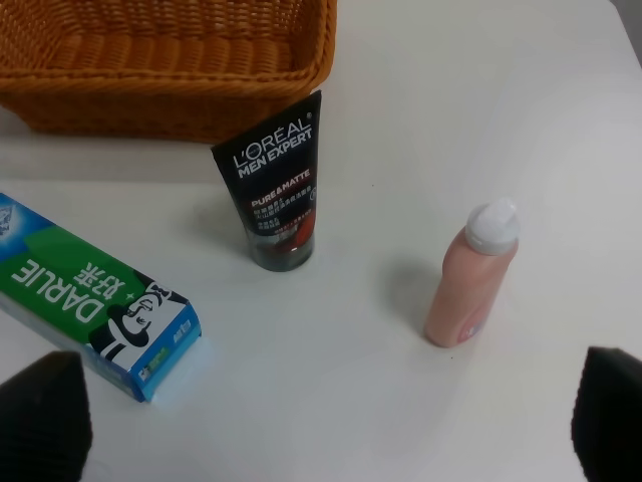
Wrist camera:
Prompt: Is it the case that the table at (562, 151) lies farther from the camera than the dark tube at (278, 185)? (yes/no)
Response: Yes

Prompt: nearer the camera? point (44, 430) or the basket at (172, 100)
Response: Point (44, 430)

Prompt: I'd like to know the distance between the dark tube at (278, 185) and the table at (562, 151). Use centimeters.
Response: Approximately 26.9cm

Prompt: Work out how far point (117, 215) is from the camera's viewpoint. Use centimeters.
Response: Approximately 47.7cm

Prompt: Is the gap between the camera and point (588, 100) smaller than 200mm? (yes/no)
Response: No

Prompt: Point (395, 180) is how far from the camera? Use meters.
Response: Approximately 0.496m

